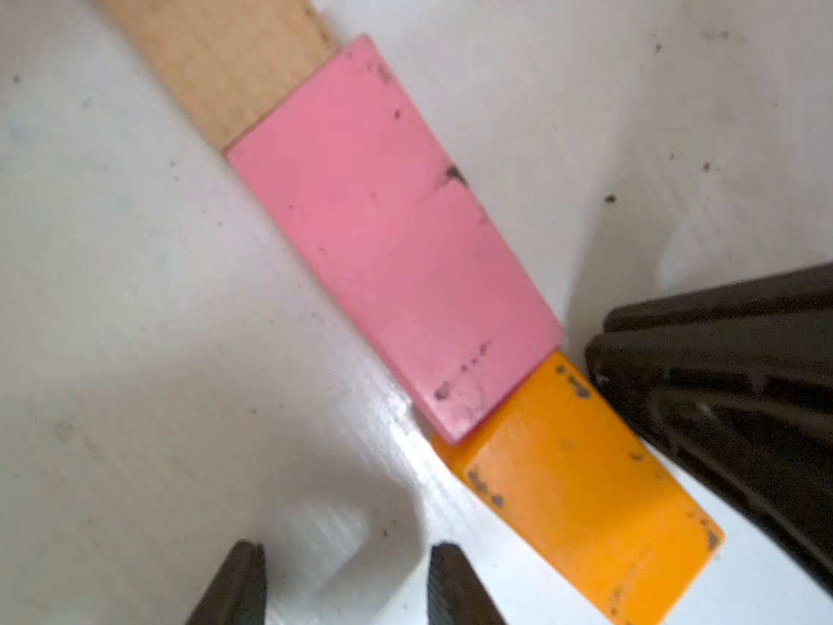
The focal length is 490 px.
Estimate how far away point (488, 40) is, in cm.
8.7
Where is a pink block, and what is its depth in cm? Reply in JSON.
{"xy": [349, 172], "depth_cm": 7.8}
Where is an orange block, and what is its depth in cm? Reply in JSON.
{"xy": [555, 464], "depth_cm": 9.0}
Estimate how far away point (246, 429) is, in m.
0.088
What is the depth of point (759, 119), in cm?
9.9
